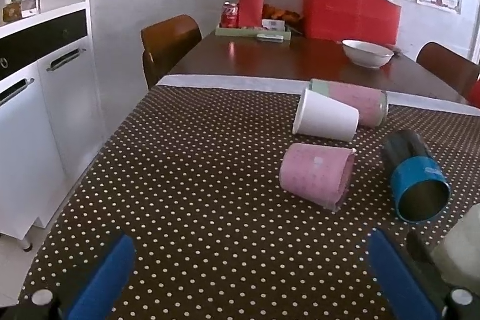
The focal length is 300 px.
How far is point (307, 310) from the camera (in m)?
0.222
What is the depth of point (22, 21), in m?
0.847
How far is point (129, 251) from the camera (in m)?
0.106
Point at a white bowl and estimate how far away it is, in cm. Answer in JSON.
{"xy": [368, 55], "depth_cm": 83.3}
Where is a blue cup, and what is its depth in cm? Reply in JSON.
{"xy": [417, 181], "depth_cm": 28.4}
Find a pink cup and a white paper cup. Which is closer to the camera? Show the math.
Pink cup: at (314, 172), depth ≈ 30.5 cm
White paper cup: at (322, 117), depth ≈ 43.0 cm
Depths: 30.5 < 43.0
Answer: pink cup
